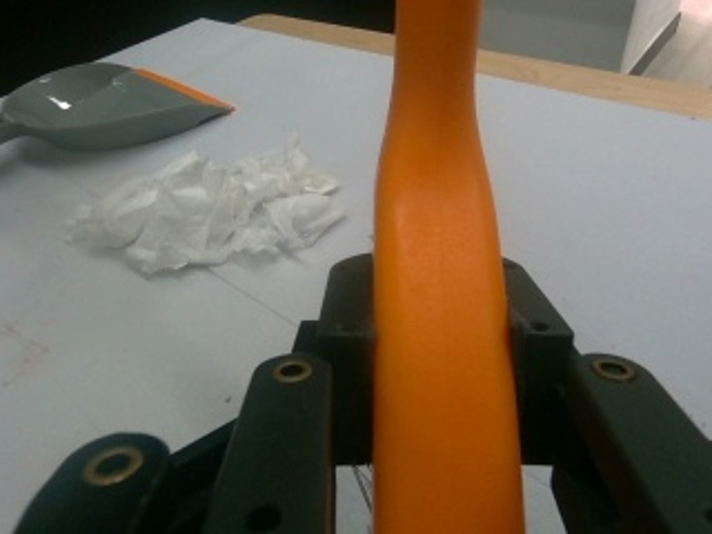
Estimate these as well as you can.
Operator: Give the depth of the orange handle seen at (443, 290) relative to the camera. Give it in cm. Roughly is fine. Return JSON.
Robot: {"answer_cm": 8}
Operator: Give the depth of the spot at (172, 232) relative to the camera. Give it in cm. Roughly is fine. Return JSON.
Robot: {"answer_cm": 29}
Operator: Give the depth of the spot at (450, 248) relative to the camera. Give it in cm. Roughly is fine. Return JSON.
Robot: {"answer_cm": 8}
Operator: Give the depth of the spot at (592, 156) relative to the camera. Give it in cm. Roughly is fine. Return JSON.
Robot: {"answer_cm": 32}
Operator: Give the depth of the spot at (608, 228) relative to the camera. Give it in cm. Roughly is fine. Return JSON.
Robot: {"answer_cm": 27}
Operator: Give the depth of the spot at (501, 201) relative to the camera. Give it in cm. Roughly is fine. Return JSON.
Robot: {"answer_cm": 30}
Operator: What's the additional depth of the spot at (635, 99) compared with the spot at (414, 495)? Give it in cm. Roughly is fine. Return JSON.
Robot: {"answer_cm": 33}
